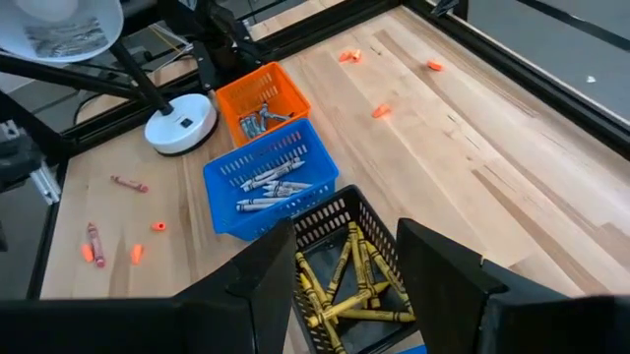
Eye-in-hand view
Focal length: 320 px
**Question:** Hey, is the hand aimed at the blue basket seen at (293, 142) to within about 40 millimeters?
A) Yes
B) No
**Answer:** B

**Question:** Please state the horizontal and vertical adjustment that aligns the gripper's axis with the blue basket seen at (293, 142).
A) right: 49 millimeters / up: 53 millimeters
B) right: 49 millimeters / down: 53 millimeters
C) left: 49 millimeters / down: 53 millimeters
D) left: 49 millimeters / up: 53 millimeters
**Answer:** C

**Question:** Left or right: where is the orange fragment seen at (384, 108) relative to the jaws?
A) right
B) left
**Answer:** A

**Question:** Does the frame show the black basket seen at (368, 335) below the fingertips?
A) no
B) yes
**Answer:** B

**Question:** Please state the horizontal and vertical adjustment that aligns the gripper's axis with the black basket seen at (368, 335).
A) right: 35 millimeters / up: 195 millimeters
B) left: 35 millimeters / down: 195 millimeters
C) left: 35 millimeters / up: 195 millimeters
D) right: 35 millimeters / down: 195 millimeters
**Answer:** D

